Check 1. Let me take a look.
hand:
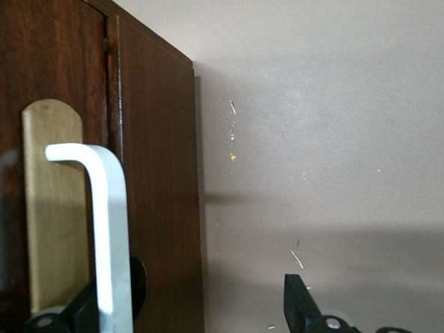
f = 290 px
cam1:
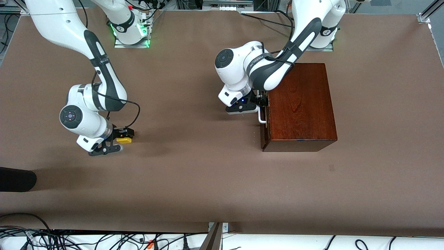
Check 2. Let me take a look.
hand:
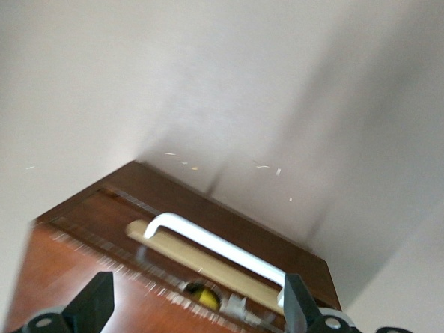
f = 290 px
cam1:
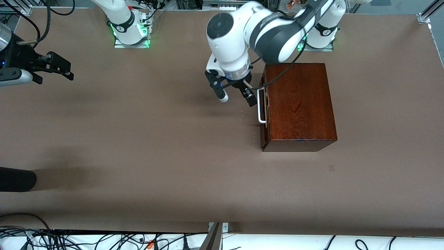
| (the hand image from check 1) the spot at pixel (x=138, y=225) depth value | 0.174 m |
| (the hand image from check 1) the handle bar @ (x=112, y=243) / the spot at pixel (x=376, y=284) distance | 0.202 m |
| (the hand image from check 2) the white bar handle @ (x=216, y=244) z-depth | 0.292 m |
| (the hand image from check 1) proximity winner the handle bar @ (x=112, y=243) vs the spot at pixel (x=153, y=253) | The handle bar @ (x=112, y=243) |
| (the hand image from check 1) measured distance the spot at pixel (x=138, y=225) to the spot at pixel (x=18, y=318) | 0.074 m |
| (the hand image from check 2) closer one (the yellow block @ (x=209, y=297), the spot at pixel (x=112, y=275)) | The spot at pixel (x=112, y=275) |
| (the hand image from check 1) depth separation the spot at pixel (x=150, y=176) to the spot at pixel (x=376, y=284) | 0.030 m |
